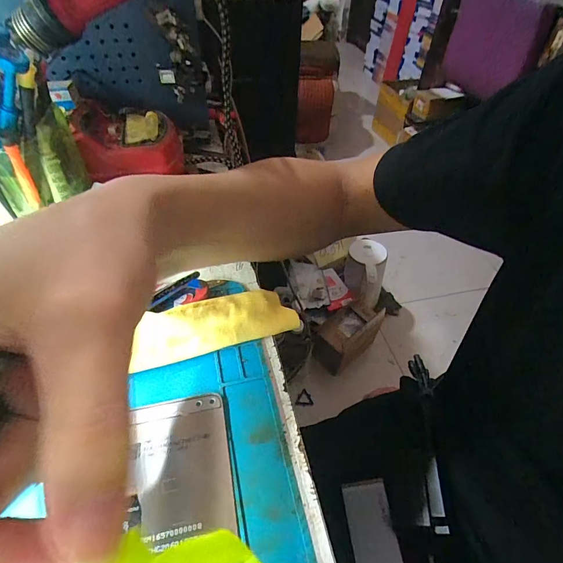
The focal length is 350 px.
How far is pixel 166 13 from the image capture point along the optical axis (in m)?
0.325

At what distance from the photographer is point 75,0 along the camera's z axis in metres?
0.255

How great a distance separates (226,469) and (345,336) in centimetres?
94.8

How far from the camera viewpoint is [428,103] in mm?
1817

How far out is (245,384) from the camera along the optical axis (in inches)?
9.19

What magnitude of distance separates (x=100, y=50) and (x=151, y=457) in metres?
0.371

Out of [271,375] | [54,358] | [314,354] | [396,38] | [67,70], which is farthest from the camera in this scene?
[396,38]

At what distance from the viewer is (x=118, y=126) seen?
0.358 meters

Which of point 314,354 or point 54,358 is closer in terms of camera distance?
point 54,358

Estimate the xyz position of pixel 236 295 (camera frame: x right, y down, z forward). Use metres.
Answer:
(-0.036, 0.011, 0.279)

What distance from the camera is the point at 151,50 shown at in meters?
0.351

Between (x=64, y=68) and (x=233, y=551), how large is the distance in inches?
16.81

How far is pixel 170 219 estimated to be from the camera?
0.181 metres

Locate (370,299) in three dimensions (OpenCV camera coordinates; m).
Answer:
(0.297, 0.061, 1.184)

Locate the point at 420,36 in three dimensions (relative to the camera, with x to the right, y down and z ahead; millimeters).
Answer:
(834, -1468, 2119)

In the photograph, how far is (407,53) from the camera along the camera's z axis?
2259 mm

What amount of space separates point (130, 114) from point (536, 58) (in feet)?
4.929

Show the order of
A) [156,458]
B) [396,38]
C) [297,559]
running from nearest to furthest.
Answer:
[297,559] < [156,458] < [396,38]

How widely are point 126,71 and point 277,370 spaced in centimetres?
34.3

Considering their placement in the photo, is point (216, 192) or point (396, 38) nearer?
point (216, 192)

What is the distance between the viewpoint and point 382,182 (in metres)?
0.303

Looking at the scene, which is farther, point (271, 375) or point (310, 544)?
point (271, 375)

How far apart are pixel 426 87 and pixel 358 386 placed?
156.7cm
